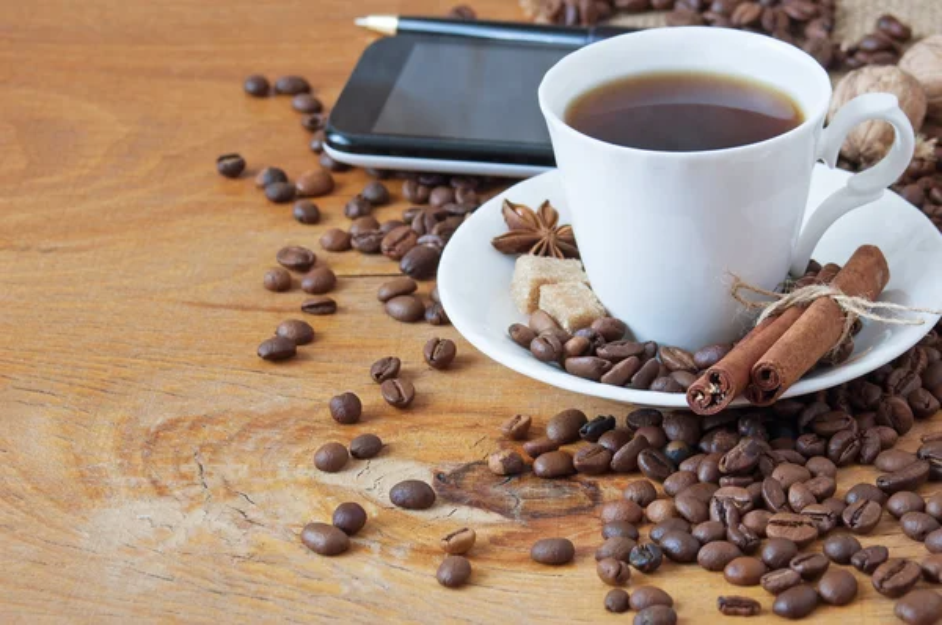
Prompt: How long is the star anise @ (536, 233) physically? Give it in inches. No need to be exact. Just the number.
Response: 1

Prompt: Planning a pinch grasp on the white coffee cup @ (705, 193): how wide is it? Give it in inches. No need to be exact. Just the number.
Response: 3

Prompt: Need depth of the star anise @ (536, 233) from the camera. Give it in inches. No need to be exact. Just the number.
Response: 23

